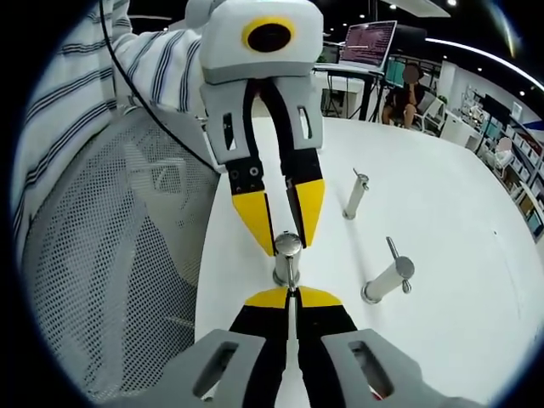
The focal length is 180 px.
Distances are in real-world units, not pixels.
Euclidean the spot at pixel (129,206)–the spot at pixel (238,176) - 142mm
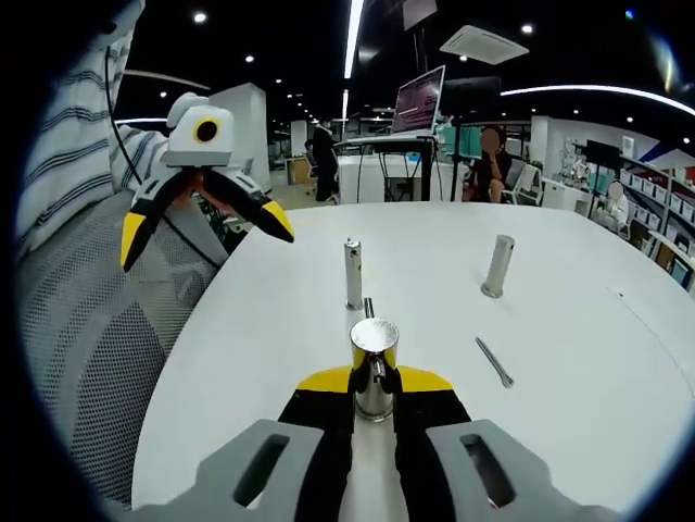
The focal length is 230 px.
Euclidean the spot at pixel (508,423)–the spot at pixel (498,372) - 44mm
